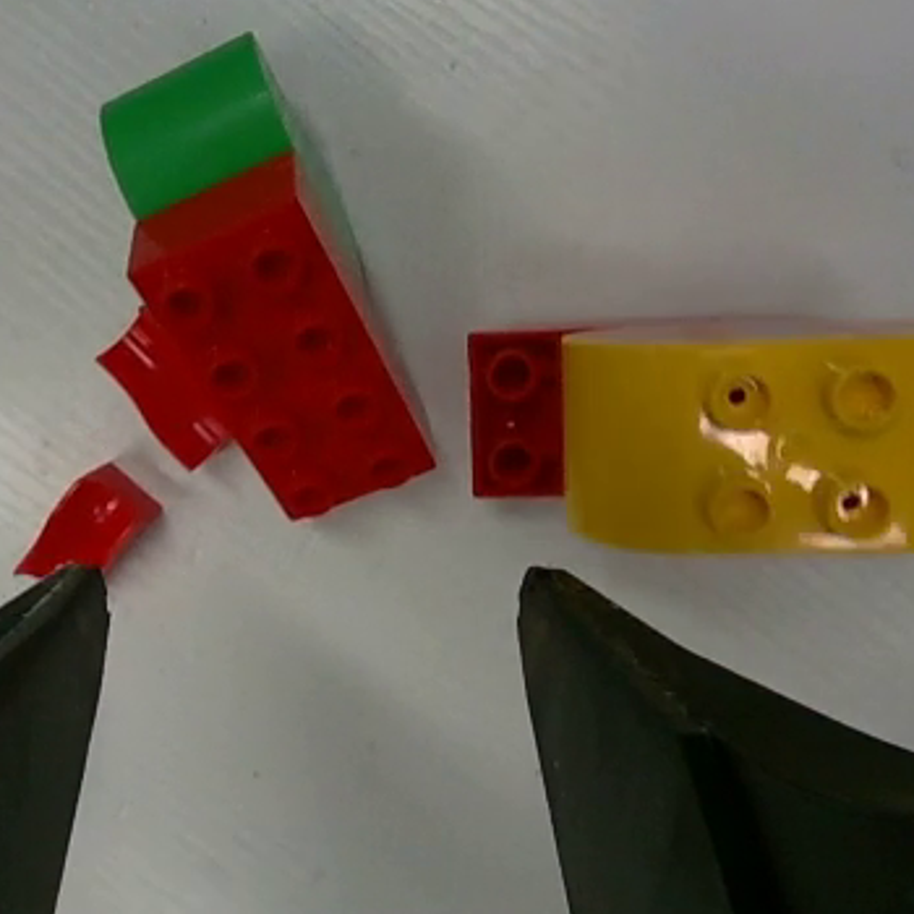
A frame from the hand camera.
Input: If a bug swapped left and right in a detector, which object would it wrongly call the right one, the small dark red brick located at (518, 411) or the curved yellow brick located at (779, 440)?
Output: The small dark red brick
Input: With x increasing to the right across the image, is the x-coordinate of the small dark red brick located at (518, 411) greater than that of the curved yellow brick located at (779, 440)?
Output: No
